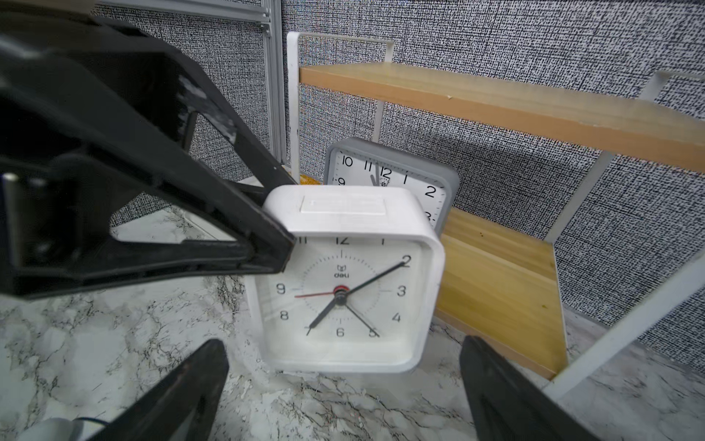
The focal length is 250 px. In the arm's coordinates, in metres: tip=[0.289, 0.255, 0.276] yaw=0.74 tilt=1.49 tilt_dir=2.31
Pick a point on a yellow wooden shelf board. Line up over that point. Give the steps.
Yellow wooden shelf board: pixel (625, 126)
Going straight down, the gripper lands: below the picture
Offset right in the picture ≈ 0.150 m
Offset up in the picture ≈ 0.087 m
Picture right, in the arm's axes = (cos(yaw), sin(yaw)) = (cos(0.74), sin(0.74)) = (0.738, 0.674)
Picture up, in the arm's axes = (-sin(yaw), cos(yaw)) = (-0.674, 0.738)
Move = offset right · picture right + offset up · picture up = 0.150 · (0.738, 0.674) + 0.087 · (-0.674, 0.738) = (0.052, 0.165) m
New position = tip + move = (0.289, 0.255) + (0.052, 0.165) = (0.341, 0.420) m
Length of the move = √(0.052² + 0.165²) = 0.173 m
Already lined up (within 0.02 m)? 0.173 ≥ 0.02, so no
